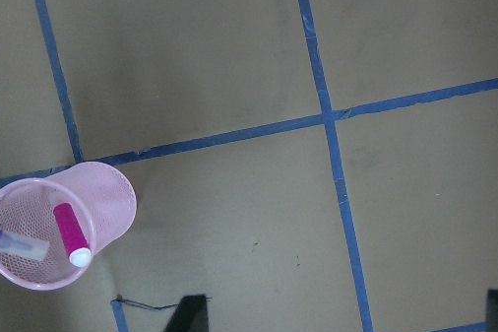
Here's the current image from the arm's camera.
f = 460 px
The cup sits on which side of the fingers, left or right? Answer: left
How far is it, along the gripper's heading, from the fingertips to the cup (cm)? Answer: 21.1
